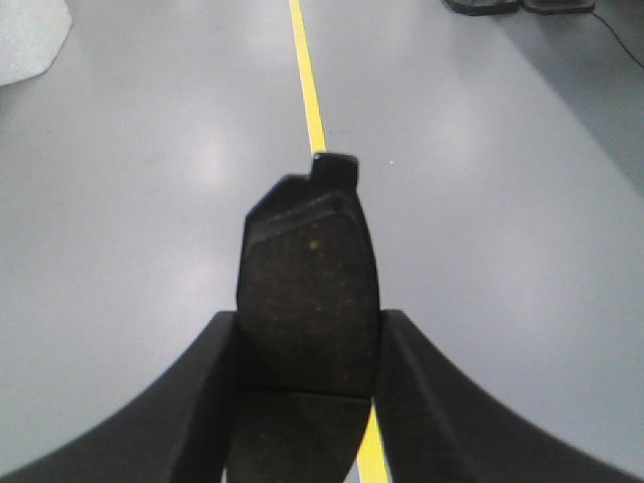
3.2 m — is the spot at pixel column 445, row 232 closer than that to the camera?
Yep.
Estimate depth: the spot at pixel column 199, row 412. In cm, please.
8.9
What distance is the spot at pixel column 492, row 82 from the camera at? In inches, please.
83.5
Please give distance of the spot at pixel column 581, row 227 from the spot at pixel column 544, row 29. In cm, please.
142.6
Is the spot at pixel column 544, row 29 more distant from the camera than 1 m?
Yep.
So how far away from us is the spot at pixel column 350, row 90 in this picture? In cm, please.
211.5
